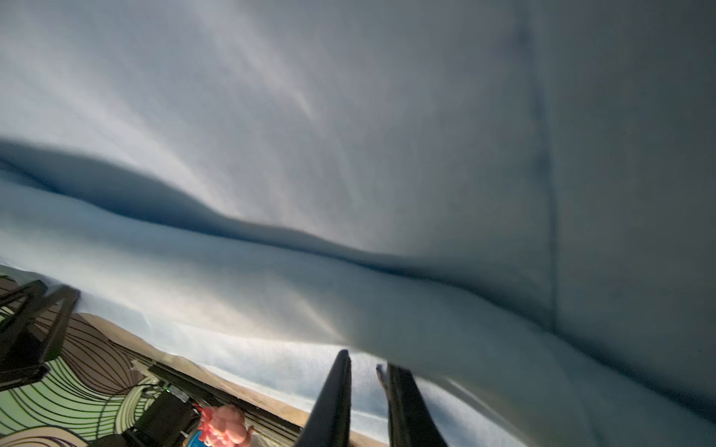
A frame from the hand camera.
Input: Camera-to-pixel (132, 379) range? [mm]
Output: 597
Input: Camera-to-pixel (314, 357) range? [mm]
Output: 121
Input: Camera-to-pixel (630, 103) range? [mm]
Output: 42
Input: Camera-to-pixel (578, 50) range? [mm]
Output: 42
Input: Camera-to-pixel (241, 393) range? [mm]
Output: 281
